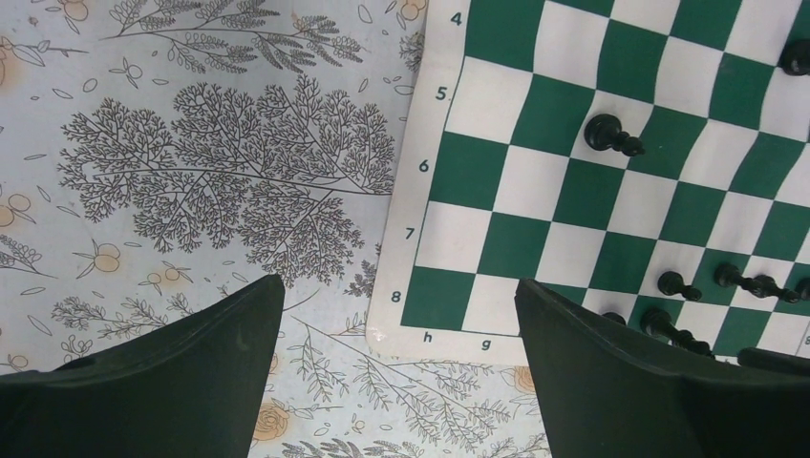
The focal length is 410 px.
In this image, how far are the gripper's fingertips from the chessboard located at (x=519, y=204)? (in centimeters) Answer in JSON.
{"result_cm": 10.9}
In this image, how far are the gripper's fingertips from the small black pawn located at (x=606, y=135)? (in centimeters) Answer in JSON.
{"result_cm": 14.4}
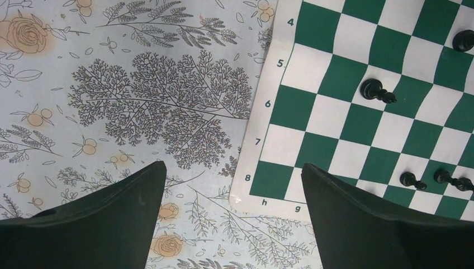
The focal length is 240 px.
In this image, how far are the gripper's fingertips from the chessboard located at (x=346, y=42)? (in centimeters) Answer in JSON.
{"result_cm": 15.9}
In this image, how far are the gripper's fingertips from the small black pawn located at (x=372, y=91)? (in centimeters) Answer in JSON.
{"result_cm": 15.8}
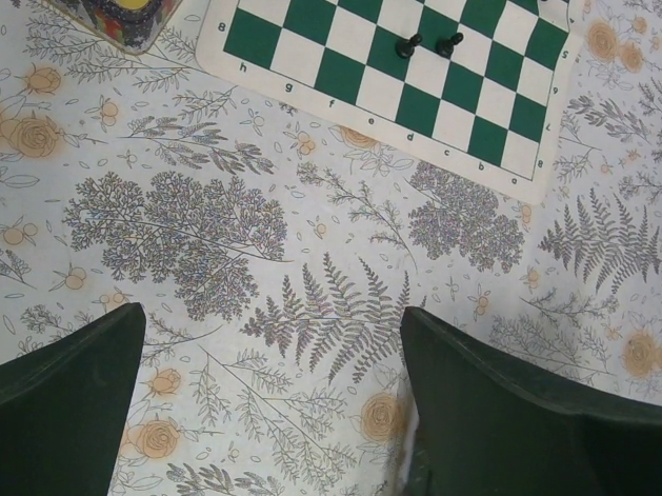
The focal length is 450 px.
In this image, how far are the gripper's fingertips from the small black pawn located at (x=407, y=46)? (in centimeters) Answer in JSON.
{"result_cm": 31.3}
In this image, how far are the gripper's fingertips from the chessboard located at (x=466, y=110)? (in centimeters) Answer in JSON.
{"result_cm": 33.1}
